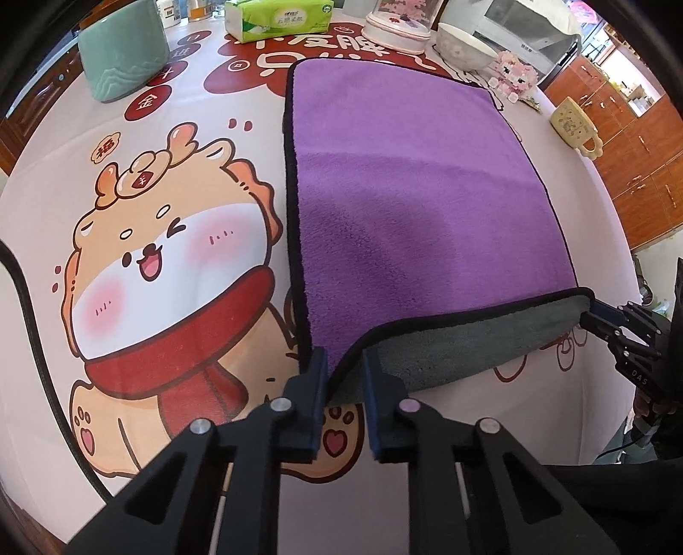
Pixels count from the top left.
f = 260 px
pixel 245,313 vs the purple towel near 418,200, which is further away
purple towel near 418,200
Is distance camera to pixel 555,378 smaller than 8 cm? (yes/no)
no
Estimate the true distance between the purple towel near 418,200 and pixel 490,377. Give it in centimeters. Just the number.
13.6
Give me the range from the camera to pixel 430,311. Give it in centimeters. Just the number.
15.3
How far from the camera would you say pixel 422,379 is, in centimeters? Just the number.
13.4
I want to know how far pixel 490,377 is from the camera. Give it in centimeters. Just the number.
15.6
